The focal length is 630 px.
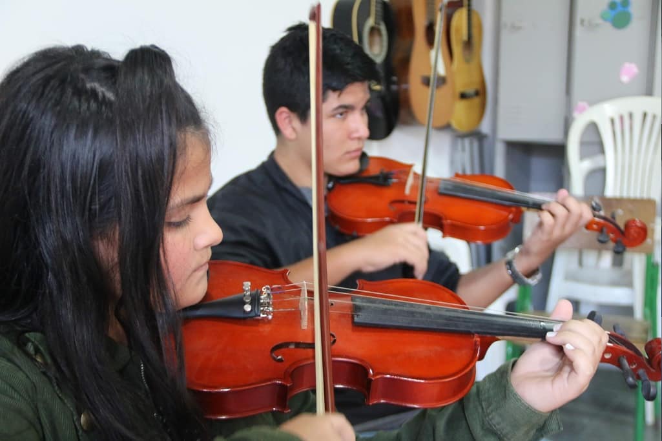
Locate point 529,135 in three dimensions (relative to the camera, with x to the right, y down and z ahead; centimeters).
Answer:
(83, -36, 265)

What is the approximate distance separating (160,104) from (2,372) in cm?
28

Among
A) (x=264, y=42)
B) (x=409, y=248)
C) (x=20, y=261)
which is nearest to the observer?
(x=20, y=261)

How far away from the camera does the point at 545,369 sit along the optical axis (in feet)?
2.51

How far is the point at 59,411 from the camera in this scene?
0.59 m

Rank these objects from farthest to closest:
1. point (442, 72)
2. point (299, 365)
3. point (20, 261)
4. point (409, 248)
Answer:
point (442, 72) → point (409, 248) → point (299, 365) → point (20, 261)

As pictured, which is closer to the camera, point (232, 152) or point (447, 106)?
point (232, 152)

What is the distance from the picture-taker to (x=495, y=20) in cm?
276

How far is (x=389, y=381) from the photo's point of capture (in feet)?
2.52

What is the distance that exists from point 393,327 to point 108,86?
46cm

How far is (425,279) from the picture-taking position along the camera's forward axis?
4.47 feet

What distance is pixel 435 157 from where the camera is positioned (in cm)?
277

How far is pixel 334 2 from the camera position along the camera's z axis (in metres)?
2.20

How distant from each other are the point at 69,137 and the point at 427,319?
0.48 meters

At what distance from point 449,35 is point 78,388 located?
2.21 meters

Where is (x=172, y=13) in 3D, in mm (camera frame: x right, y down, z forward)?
(-414, -543, 1661)

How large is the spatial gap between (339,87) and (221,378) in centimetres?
74

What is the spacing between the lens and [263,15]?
192 centimetres

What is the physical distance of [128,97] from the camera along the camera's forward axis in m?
0.61

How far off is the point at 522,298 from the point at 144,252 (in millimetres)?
1346

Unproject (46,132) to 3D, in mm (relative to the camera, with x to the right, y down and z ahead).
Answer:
(-264, -82, 589)

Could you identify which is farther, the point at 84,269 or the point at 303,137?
the point at 303,137

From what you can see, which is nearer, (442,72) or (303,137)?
(303,137)
